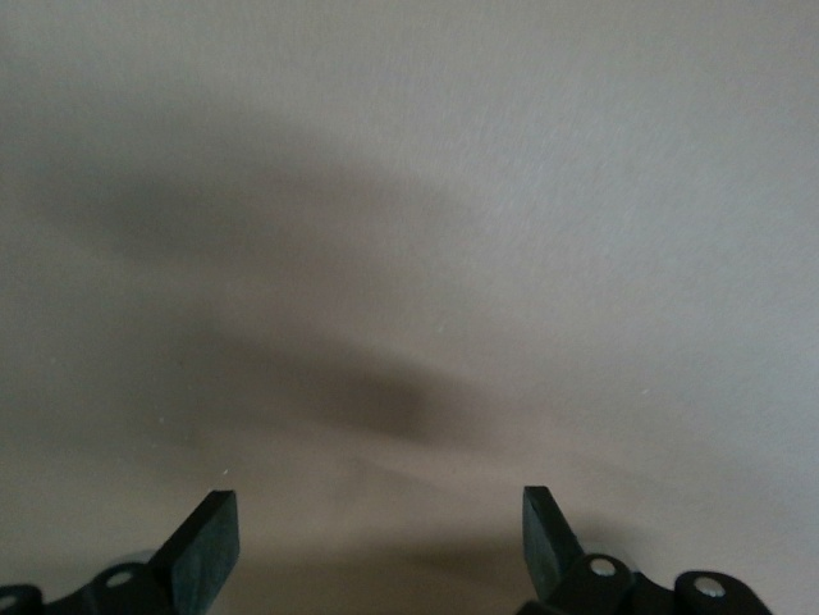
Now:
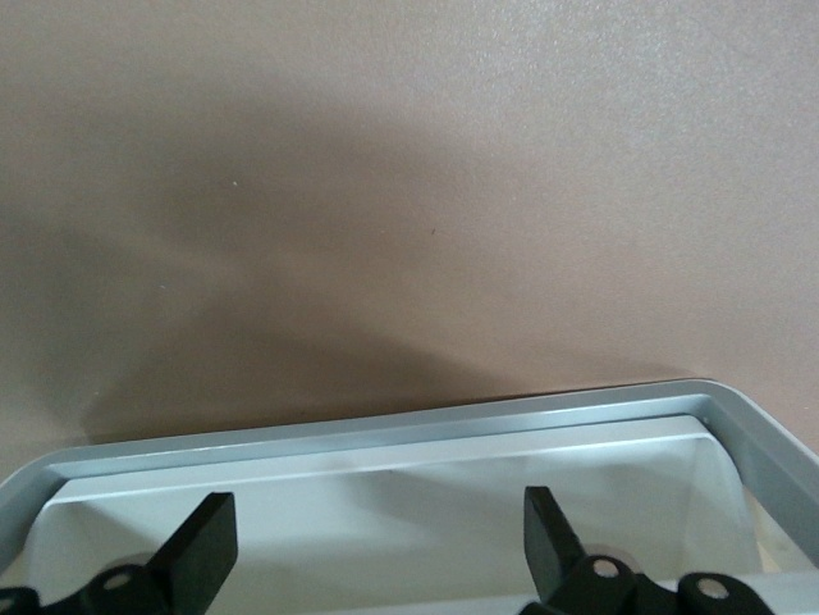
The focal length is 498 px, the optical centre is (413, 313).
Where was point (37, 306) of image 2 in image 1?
out of view
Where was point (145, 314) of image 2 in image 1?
out of view
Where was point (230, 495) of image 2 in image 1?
on the gripper
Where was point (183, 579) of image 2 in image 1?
on the gripper
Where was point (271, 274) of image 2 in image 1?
out of view
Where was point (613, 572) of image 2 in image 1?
on the gripper
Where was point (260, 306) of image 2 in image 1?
out of view
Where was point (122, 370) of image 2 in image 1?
out of view
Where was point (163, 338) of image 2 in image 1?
out of view
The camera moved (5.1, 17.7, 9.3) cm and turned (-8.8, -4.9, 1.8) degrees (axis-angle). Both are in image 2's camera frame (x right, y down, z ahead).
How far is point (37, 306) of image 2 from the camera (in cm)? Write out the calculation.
Match in image 1: out of view, so can't triangulate
Depth by eye ≈ 18.4 cm
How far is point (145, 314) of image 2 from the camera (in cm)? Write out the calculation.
Match in image 1: out of view, so can't triangulate
Depth by eye ≈ 18.4 cm
